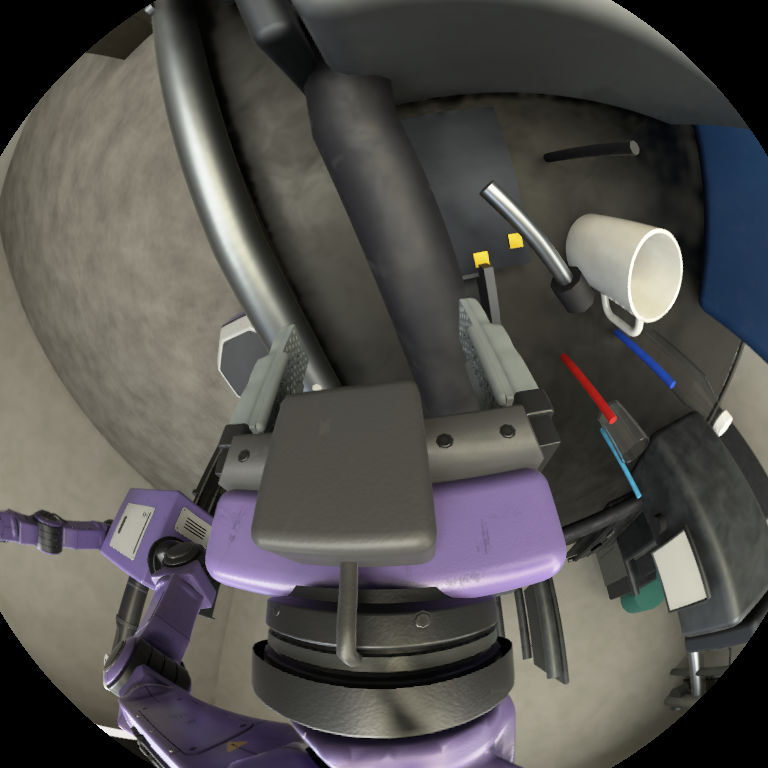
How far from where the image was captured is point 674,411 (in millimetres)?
418

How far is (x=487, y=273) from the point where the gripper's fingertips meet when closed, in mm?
159

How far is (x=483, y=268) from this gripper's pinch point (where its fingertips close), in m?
0.16

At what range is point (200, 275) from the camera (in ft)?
3.49

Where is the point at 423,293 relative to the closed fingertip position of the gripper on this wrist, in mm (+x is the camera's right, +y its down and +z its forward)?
(31, -33, 29)

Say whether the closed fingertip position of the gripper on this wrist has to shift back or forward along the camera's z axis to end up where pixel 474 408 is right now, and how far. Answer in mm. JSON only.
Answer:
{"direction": "forward", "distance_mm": 79}

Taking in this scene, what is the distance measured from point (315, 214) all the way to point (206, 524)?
67.3cm

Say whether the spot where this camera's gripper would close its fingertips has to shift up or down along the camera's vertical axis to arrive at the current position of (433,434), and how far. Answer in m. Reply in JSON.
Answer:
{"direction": "down", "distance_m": 0.045}

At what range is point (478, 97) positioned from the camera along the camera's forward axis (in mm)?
153

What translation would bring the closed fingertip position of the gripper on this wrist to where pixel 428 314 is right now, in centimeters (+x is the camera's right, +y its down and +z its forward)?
(3.6, -1.9, 3.7)

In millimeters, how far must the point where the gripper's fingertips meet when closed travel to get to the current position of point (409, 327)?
56

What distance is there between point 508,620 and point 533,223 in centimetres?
364.8

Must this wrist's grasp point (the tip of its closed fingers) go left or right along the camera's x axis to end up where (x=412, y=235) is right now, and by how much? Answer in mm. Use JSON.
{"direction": "right", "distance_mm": 23}

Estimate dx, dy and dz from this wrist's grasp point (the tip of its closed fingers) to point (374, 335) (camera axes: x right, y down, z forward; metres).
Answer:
(-0.009, -0.030, 0.183)

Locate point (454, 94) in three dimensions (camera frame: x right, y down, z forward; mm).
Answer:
(69, -284, 146)

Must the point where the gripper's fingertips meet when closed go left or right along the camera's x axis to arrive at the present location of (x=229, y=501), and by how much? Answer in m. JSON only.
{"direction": "left", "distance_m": 0.041}

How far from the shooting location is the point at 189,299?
1136 millimetres

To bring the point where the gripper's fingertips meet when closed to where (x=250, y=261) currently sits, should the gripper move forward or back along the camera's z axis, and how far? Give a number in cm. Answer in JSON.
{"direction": "forward", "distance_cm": 7.4}

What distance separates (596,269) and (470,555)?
0.986ft

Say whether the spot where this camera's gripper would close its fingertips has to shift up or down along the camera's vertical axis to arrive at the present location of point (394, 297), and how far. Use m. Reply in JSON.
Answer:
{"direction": "up", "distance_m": 0.033}
